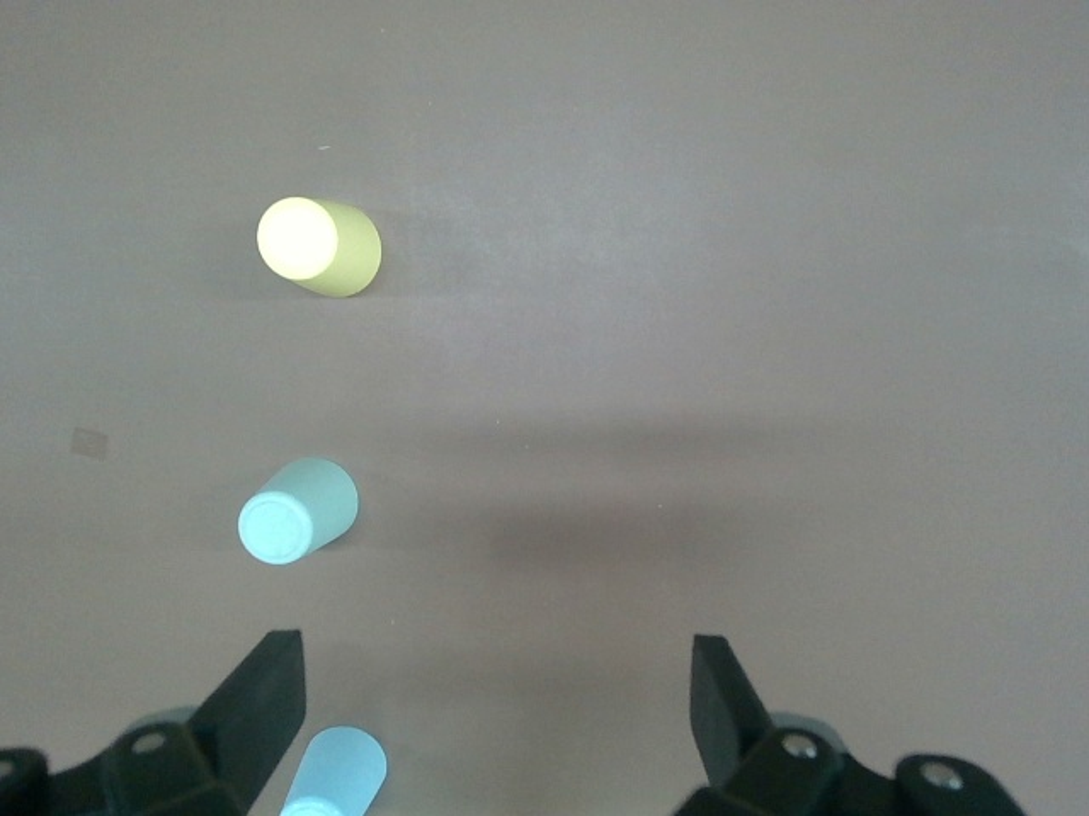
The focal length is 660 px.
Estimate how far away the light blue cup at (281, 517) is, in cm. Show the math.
Physical size ≈ 10.0 cm
Endpoints: (241, 540), (351, 479)
Size in the image = sqrt((351 - 241)^2 + (540 - 479)^2) = 126 px
Distance from the camera = focal length * physical size / size in the image = 660 * 10.0 / 126 = 52.4 cm
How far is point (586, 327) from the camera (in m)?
0.542
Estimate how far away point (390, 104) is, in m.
0.522
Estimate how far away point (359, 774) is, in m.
0.558
